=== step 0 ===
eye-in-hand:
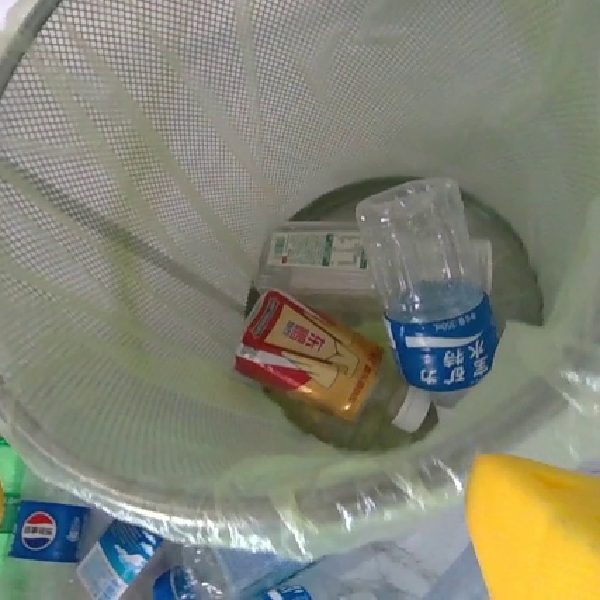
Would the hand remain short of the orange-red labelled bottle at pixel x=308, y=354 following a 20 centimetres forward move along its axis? Yes
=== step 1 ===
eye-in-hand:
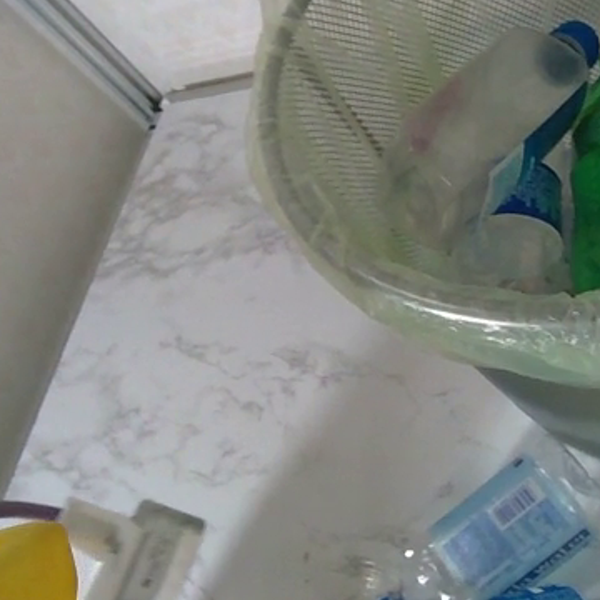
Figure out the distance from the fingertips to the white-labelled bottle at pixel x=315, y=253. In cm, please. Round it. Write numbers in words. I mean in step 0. Thirty-one centimetres
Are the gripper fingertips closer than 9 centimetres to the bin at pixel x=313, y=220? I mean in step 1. No
